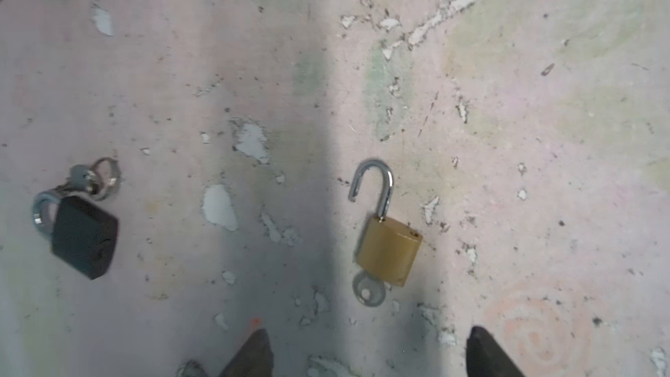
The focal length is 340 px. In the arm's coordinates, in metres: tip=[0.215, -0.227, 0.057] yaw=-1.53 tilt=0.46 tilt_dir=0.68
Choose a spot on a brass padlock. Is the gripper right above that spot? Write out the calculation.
Brass padlock: at (391, 242)
Going straight down, the gripper lands at: (392, 278)
Gap right in the image ≈ 0.000 m
Gap up in the image ≈ 0.013 m
Image right, in the arm's axes = (cos(yaw), sin(yaw)) = (cos(-1.53), sin(-1.53)) = (0.041, -0.999)
Image up, in the arm's axes = (-sin(yaw), cos(yaw)) = (0.999, 0.041)
Move = gap right × image right + gap up × image up = 0.000 × (0.041, -0.999) + 0.013 × (0.999, 0.041) = (0.013, 0.001) m
New position = tip + move = (0.215, -0.227) + (0.013, 0.001) = (0.228, -0.226) m
Distance to move = √(0.013² + 0.001²) = 0.013 m
Lined up (within 0.02 m)? 0.013 < 0.02, so yes
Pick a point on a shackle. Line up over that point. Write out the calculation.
Shackle: at (367, 164)
Going straight down, the gripper lands at: (392, 278)
Gap right in the image ≈ -0.011 m
Gap up in the image ≈ 0.039 m
Image right, in the arm's axes = (cos(yaw), sin(yaw)) = (cos(-1.53), sin(-1.53)) = (0.041, -0.999)
Image up, in the arm's axes = (-sin(yaw), cos(yaw)) = (0.999, 0.041)
Move = gap right × image right + gap up × image up = -0.011 × (0.041, -0.999) + 0.039 × (0.999, 0.041) = (0.039, 0.013) m
New position = tip + move = (0.215, -0.227) + (0.039, 0.013) = (0.254, -0.214) m
Distance to move = √(0.039² + 0.013²) = 0.041 m
Lined up to begin with (within 0.02 m)? 0.041 ≥ 0.02, so no
